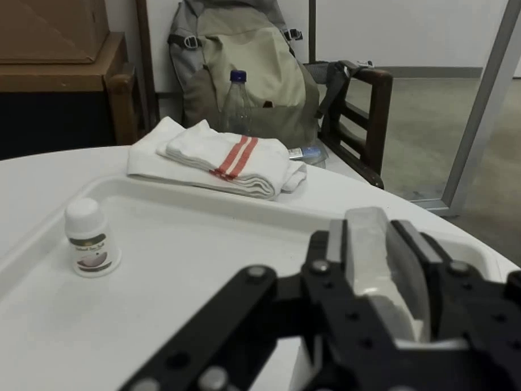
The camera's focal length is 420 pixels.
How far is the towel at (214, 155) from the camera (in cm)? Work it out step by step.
True size: about 22.1 cm
Opposite edges: (137, 142), (305, 172)
Size in pixels = sqrt((305 - 137)^2 + (172 - 142)^2) = 171 px
Depth = focal length * true size / size in pixels = 420 * 22.1 / 171 = 54.3 cm
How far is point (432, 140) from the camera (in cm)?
255.0
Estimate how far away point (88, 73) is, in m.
0.88
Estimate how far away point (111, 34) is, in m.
1.19
